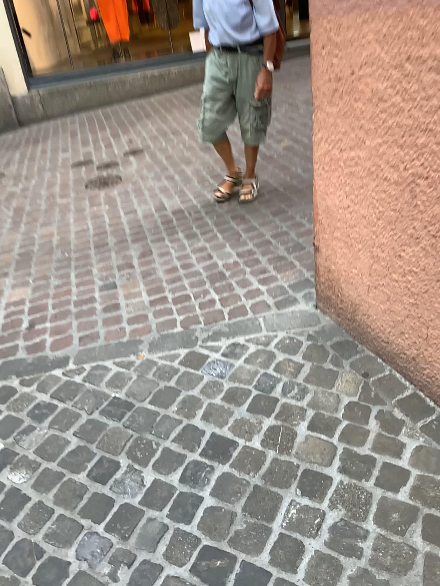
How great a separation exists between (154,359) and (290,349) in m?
0.54

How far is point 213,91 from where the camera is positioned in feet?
9.85

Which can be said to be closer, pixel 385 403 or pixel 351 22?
pixel 351 22

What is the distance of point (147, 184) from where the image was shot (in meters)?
4.17

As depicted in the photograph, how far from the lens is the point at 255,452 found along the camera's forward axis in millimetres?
1648

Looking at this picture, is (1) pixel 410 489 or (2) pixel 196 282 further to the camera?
(2) pixel 196 282

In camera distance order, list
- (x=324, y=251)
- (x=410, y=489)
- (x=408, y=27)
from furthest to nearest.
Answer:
(x=324, y=251)
(x=410, y=489)
(x=408, y=27)

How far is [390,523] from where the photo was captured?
54.7 inches

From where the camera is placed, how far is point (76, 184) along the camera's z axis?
4.59 m

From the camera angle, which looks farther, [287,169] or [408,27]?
[287,169]

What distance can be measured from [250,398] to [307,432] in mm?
247

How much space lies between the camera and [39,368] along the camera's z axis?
7.18 ft

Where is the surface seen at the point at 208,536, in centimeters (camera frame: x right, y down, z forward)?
(-3, 66, 144)

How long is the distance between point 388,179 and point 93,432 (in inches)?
50.0

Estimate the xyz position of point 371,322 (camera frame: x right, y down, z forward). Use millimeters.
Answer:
(537, 103, 1865)

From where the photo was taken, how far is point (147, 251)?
3026 millimetres

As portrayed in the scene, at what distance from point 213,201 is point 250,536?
2.46 m

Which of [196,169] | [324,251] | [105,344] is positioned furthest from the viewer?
[196,169]

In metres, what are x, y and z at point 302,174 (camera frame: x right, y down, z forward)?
(0.58, -0.83, 3.65)

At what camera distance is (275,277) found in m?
2.48

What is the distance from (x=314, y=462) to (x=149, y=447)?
21.0 inches

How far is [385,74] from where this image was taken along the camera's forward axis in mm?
1412

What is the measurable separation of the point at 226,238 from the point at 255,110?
29.9 inches
